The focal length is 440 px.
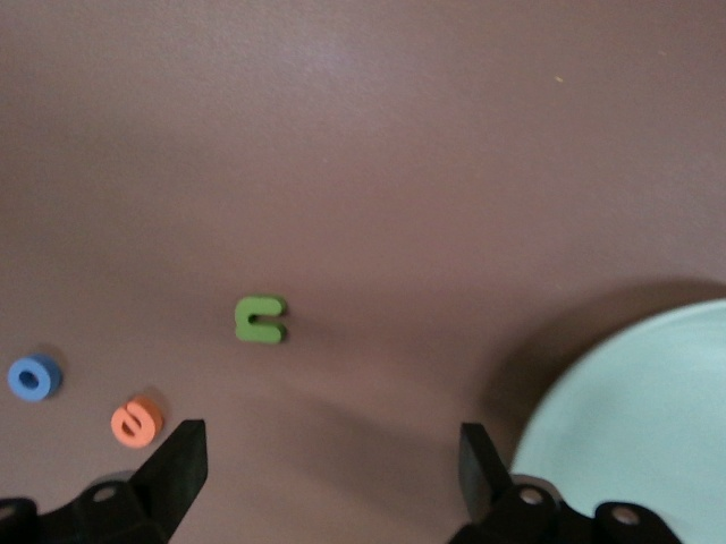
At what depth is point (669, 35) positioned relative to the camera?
190 mm

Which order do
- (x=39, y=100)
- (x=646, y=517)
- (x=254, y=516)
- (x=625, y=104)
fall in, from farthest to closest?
(x=254, y=516), (x=39, y=100), (x=625, y=104), (x=646, y=517)

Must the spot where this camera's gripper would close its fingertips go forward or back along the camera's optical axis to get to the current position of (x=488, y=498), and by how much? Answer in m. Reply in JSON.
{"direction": "back", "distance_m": 0.049}

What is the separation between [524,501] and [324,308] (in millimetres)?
141

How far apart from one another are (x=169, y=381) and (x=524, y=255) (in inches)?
7.87

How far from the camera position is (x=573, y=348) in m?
0.219

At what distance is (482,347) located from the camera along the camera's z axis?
0.223 metres

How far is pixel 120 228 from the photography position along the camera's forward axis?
0.227 meters

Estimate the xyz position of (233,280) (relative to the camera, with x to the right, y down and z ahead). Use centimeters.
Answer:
(-6.9, 0.4, 22.8)

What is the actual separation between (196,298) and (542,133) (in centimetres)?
19.0

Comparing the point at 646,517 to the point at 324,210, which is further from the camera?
the point at 324,210

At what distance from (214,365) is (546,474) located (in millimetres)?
183

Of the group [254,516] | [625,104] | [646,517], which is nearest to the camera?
[646,517]

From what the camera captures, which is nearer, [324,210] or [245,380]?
[324,210]

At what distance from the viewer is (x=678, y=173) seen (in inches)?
7.88

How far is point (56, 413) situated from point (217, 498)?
105 millimetres

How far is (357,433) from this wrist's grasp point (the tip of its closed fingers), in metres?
0.079

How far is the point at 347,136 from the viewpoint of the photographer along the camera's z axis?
0.688 feet

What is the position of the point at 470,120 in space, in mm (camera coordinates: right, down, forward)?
(49, -71, 204)

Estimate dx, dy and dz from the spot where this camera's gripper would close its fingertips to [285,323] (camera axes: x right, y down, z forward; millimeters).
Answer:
(-31, -34, 66)

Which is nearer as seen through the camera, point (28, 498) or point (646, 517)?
point (646, 517)

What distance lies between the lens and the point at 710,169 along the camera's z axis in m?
0.199

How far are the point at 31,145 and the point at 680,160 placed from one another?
1.040 feet

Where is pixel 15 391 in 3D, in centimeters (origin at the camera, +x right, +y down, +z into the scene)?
(-19.5, 6.6, 24.2)

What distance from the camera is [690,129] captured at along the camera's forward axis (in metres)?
0.196

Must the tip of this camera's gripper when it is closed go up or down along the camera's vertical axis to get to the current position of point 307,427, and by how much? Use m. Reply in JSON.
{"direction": "down", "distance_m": 0.025}

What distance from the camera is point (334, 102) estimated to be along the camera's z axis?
207mm
